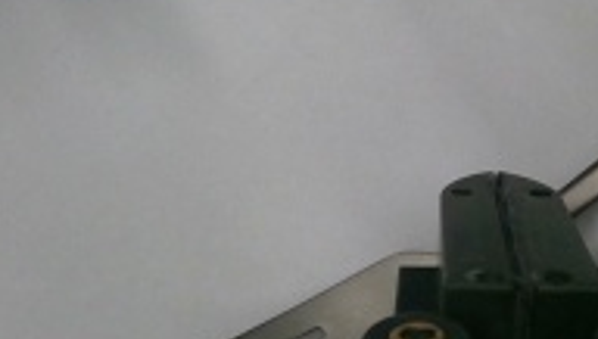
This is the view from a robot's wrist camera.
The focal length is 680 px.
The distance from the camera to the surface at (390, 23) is 5 inches.
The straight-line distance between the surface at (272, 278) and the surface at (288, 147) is 1 inch.
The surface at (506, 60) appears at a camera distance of 5 inches.
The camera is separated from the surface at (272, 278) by 5 inches.
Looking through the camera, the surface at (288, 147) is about 5 inches away.
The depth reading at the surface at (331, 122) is 5 inches.
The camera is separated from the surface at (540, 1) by 5 inches.
